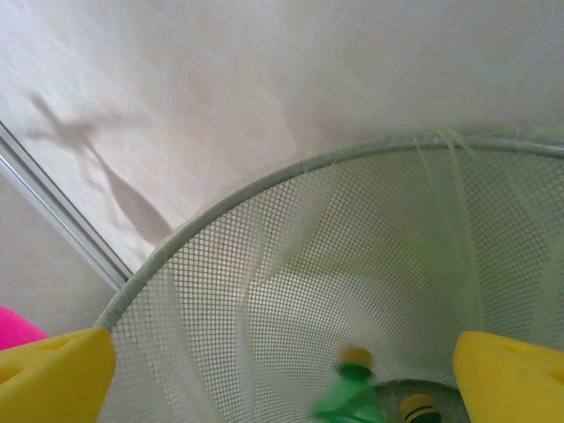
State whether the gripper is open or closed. open
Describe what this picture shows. A gripper with yellow fingers is over a round mesh bin with a thin clear liner and bottles inside, next to a pale patterned surface with a shadow on it.
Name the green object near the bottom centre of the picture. a green bottle with a yellow cap
Give me the depth of the bin located at [264, 185]. Report lengths in millimetres. 207
